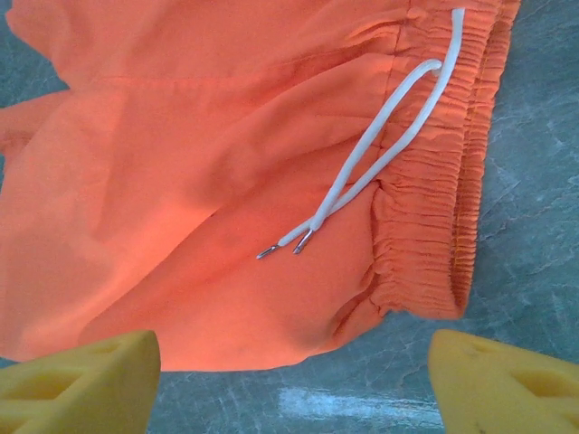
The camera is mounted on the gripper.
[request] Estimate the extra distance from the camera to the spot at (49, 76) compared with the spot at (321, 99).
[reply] 197 mm
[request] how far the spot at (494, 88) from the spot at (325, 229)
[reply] 112 mm
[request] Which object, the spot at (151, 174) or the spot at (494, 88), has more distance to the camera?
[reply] the spot at (151, 174)
